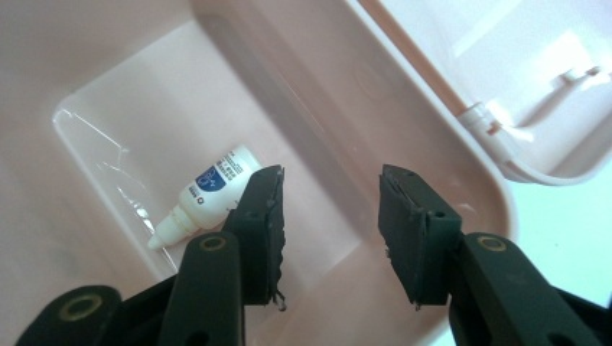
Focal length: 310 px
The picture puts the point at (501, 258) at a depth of 63 mm.
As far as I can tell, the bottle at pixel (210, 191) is 185 mm from the camera.
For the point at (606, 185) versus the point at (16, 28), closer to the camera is the point at (16, 28).
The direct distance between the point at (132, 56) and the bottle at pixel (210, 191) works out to 123 mm.
